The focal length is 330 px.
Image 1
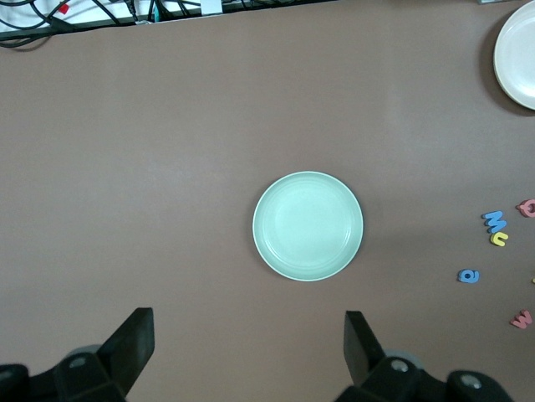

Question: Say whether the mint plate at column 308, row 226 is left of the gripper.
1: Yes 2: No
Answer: 2

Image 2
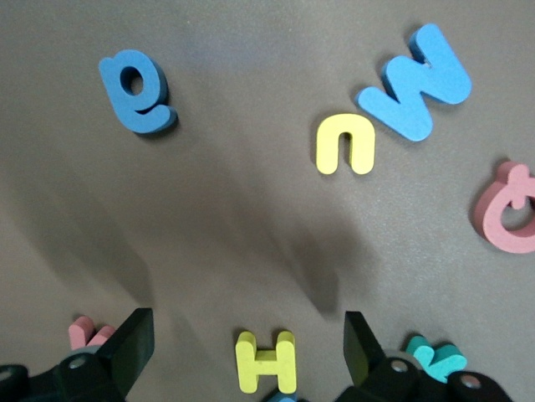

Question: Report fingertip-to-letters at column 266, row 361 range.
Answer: 1.8 cm

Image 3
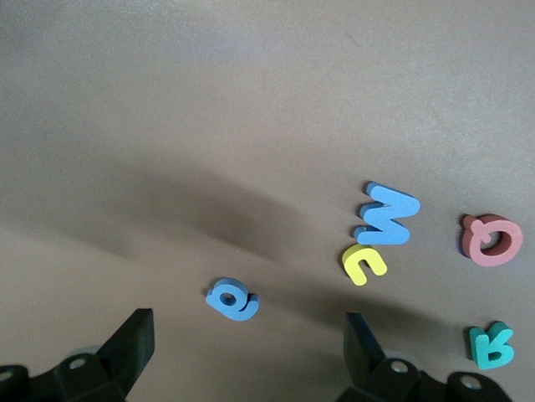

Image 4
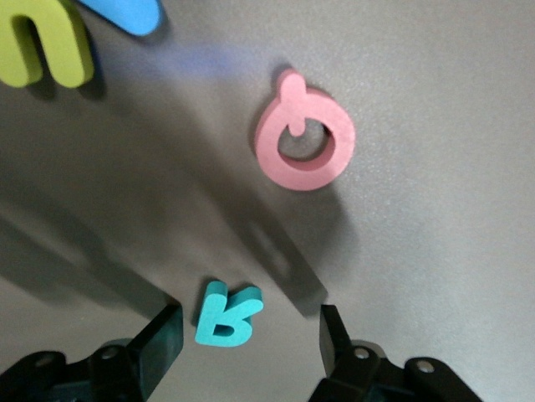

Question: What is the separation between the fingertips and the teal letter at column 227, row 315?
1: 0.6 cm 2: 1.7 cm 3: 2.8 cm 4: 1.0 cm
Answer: 3

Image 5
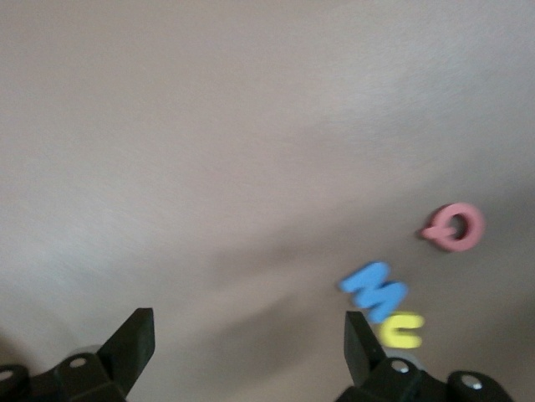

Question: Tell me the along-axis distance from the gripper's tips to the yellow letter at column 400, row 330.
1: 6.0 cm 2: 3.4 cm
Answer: 1

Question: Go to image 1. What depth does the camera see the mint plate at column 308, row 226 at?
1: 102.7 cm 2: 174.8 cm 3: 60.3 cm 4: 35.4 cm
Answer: 3

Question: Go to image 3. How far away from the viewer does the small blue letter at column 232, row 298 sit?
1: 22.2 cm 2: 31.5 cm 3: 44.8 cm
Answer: 1

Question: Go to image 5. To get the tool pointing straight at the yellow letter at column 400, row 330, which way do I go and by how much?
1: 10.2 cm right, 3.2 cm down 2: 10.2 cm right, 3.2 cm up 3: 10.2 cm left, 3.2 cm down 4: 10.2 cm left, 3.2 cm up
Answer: 1

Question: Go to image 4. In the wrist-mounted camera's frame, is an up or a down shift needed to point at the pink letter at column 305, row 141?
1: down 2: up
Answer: 2

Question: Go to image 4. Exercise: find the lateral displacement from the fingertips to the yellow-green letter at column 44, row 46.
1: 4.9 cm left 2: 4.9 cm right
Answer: 1

